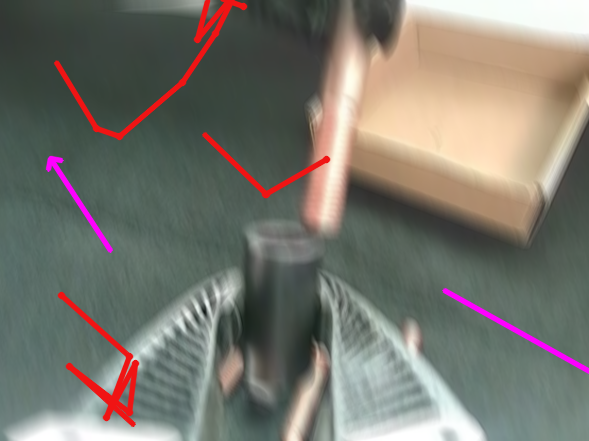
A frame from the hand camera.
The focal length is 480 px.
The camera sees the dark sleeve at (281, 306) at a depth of 11.7 cm.
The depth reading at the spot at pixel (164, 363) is 9.6 cm.
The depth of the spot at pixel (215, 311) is 11.5 cm.
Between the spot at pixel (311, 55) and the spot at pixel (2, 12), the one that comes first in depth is the spot at pixel (311, 55).
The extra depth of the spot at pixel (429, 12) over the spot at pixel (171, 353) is 34.2 cm.
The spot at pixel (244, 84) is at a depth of 44.2 cm.
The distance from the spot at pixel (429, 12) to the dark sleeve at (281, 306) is 40.7 cm.
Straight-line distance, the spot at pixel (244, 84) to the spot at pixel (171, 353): 37.6 cm.
